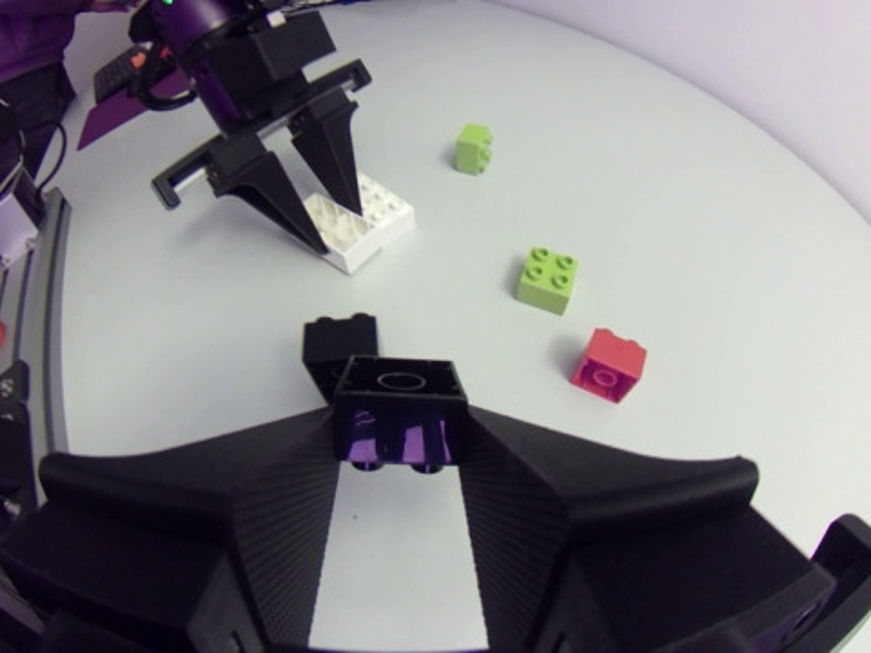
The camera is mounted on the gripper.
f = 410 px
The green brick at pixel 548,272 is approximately 0.030 m in width.
